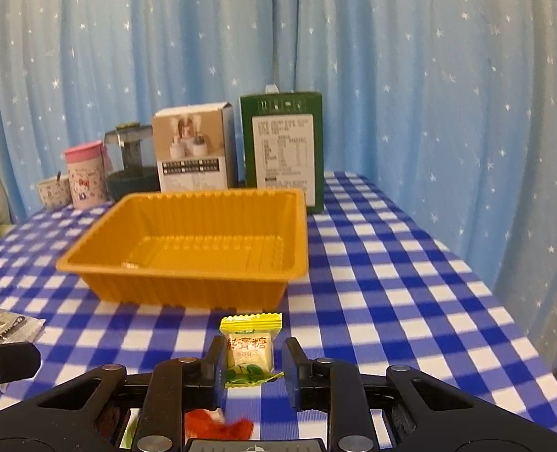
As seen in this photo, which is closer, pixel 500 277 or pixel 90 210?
pixel 90 210

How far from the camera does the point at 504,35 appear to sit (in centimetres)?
63.4

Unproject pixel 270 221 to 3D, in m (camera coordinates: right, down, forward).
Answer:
(-0.011, -0.007, 0.487)

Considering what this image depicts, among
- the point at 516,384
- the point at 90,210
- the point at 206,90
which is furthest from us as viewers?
the point at 206,90

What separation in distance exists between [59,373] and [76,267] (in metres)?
0.114

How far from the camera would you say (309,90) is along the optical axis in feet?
2.576

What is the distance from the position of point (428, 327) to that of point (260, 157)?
1.157 ft

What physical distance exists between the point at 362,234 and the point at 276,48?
537 mm

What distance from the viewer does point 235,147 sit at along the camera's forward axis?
65.4cm

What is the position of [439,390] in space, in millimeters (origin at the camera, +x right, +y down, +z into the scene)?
(42, 40, 73)

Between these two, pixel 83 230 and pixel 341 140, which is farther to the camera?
pixel 341 140

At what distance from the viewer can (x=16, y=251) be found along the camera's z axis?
0.487 m

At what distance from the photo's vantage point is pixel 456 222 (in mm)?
847

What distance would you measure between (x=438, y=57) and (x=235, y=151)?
1.782ft

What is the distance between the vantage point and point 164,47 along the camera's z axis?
2.657 ft

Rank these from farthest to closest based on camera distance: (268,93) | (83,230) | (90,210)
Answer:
1. (90,210)
2. (83,230)
3. (268,93)

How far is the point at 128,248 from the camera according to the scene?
45.7 cm

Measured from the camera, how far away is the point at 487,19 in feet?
2.038

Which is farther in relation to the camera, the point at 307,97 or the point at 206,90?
the point at 206,90

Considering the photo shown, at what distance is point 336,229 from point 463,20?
0.635 metres

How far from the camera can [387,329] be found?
31.6cm

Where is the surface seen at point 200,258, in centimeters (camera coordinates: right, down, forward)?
(-10.4, 4.2, 44.9)

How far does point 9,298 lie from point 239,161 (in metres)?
0.485
